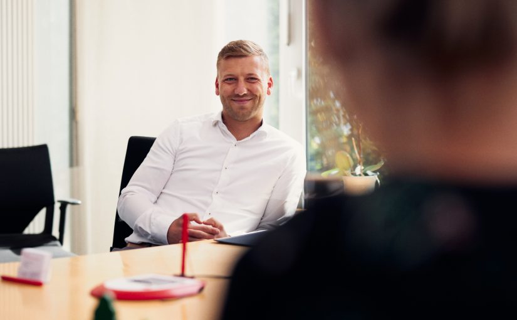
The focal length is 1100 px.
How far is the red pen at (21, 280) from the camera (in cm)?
203.2
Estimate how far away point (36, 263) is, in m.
2.043
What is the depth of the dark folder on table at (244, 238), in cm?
253.0
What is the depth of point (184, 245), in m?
1.937
